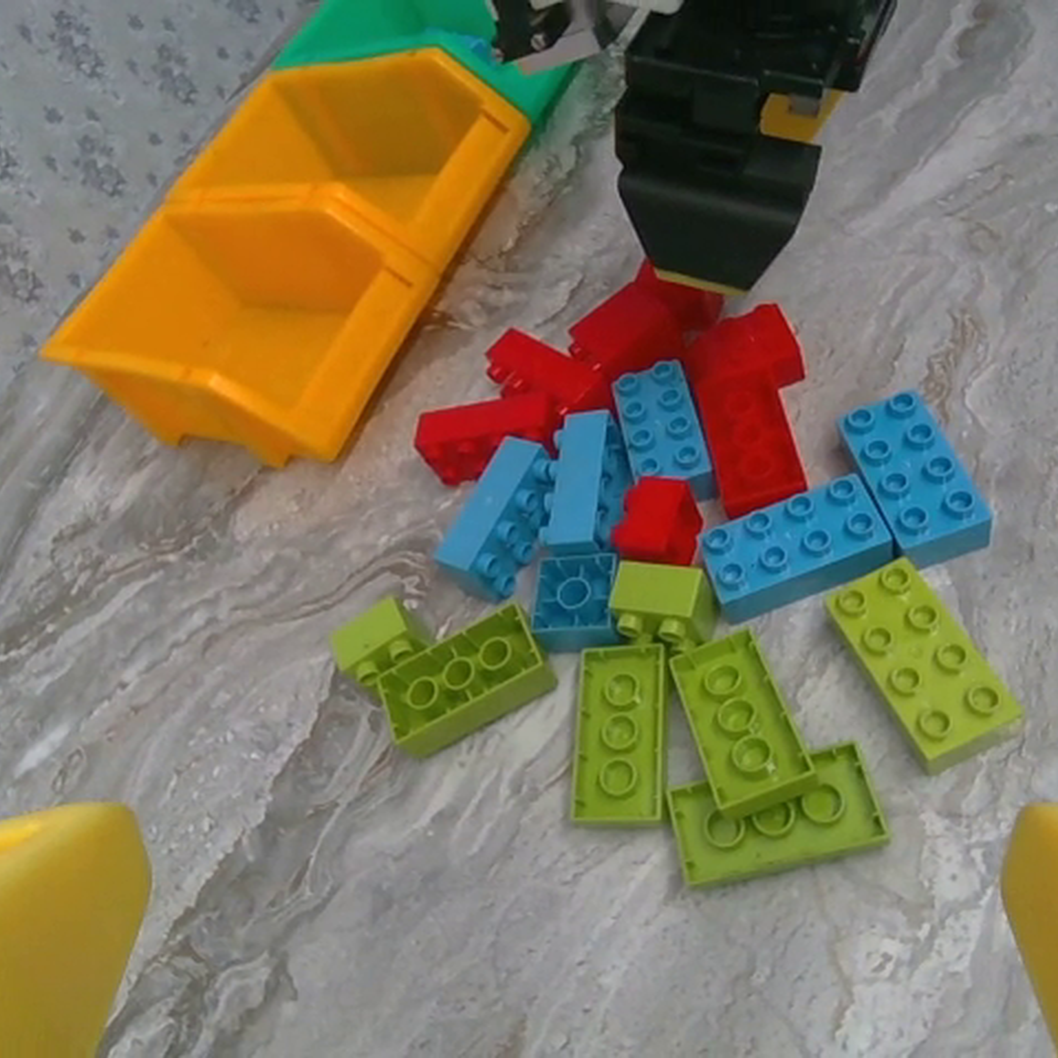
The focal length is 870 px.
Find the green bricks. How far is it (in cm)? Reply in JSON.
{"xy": [726, 750], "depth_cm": 28.5}
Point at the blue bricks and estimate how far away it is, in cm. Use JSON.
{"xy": [814, 541], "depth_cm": 30.9}
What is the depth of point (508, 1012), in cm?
28.0
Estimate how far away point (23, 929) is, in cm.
7.5
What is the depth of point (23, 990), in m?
0.075
